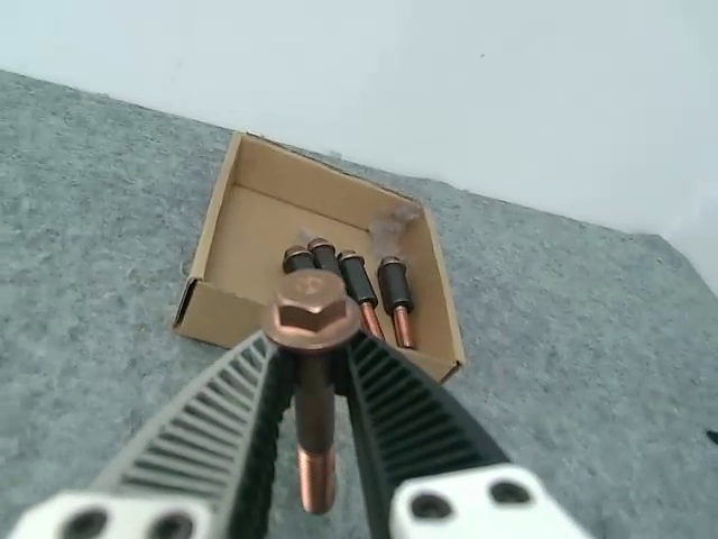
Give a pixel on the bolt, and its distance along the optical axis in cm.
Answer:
(314, 427), 13.6 cm

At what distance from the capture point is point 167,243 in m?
0.336

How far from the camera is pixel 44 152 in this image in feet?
1.136

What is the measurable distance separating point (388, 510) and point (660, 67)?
60.0 cm

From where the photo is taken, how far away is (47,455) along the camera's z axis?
21.7 cm

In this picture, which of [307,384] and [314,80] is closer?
[307,384]

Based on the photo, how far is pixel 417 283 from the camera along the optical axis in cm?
39.1

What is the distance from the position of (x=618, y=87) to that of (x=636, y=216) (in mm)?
227

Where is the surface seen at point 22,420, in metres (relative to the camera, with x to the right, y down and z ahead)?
(-0.147, 0.065, 0.222)

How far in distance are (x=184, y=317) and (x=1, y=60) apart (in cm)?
28.9

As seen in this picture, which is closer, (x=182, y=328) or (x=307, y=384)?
(x=307, y=384)

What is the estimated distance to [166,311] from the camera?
0.972ft

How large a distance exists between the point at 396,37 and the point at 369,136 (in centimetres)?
10.0

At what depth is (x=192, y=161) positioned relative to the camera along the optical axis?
0.412 m

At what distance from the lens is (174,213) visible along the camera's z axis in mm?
360

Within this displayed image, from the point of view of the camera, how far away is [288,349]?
114 mm

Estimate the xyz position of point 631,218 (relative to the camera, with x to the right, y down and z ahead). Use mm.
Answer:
(374, -75, 694)

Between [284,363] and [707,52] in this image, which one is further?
[707,52]
